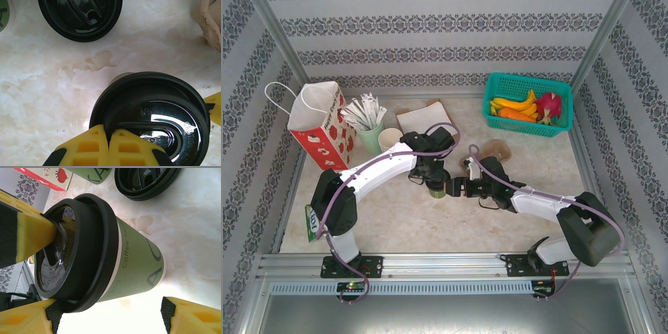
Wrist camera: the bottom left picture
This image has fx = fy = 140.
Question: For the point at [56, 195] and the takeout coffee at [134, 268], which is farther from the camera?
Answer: point at [56, 195]

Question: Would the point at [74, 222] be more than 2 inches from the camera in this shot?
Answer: yes

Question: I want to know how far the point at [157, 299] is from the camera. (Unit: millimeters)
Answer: 158

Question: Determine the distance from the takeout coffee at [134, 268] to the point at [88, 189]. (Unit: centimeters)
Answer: 28.8

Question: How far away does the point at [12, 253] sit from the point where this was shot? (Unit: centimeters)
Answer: 8.6

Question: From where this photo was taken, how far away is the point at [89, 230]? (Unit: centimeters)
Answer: 7.8

